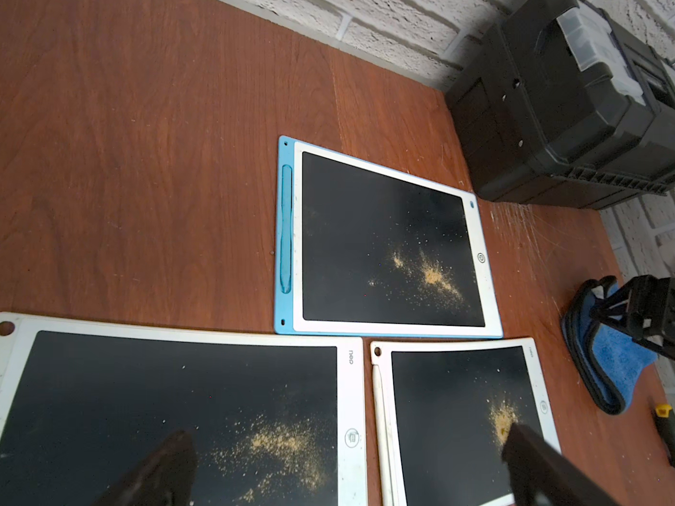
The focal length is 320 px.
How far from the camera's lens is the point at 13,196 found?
0.228 metres

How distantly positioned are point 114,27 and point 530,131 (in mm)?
436

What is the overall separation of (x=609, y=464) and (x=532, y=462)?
0.490 metres

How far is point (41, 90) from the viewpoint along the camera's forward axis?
0.845 ft

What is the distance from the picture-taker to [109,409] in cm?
21.1

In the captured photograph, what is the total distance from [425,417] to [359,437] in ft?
0.235

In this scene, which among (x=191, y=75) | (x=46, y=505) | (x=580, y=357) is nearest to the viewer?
(x=46, y=505)

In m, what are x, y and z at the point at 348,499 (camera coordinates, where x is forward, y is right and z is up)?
(0.253, 0.009, -0.182)

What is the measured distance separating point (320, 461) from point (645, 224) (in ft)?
2.379

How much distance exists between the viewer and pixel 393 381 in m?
0.300

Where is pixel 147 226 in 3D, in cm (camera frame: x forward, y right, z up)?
(25.8, -14.6, 1.9)

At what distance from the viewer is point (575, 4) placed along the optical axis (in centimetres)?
34.5

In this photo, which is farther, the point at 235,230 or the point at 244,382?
the point at 235,230

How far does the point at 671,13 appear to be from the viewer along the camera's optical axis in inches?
18.61

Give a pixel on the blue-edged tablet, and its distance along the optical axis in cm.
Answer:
(389, 242), 35.3 cm

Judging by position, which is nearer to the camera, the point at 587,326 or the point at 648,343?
the point at 648,343

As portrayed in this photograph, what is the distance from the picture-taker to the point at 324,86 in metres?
0.393

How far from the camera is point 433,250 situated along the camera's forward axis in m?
0.379
